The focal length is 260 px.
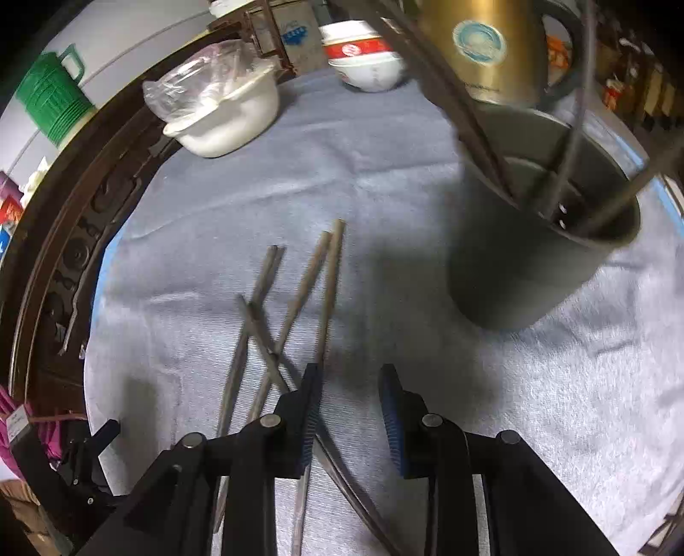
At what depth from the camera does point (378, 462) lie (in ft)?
0.410

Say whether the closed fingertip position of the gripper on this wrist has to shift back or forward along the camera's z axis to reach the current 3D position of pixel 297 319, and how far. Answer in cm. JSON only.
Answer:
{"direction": "forward", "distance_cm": 4.1}

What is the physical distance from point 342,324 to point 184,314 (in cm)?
14.5

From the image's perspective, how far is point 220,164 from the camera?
291mm

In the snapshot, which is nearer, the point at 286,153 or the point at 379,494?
the point at 379,494

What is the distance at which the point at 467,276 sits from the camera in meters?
0.115

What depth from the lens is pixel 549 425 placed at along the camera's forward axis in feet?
0.344

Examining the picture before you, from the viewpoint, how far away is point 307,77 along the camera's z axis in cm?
37.2

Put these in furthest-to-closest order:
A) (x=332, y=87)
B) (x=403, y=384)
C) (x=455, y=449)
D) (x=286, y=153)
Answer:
(x=332, y=87) > (x=286, y=153) > (x=403, y=384) > (x=455, y=449)

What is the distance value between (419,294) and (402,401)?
8.0cm

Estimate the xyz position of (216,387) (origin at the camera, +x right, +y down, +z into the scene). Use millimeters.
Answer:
(-93, 62, 167)

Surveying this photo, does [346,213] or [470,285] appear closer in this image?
[470,285]

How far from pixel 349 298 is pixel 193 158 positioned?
0.385 m

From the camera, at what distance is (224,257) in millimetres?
213

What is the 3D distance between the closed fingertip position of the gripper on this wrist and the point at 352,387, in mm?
21

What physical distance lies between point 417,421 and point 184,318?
205mm

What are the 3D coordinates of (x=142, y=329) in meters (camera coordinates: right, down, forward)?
(-0.209, 0.028, 0.211)

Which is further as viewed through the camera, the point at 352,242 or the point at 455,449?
the point at 352,242

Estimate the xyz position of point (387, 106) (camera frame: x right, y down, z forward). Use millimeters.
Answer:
(51, -239, 254)

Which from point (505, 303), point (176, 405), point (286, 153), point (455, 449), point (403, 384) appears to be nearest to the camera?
point (455, 449)

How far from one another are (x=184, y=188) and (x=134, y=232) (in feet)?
0.356

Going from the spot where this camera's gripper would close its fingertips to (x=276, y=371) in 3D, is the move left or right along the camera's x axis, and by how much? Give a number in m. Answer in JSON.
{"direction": "left", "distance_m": 0.045}

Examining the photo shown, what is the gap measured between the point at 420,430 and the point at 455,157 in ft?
0.726

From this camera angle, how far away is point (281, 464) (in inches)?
2.68

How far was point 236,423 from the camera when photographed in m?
0.153

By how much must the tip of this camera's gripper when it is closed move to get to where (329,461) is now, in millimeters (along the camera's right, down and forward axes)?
(-11, 55, 2)

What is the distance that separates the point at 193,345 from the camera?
0.185 m
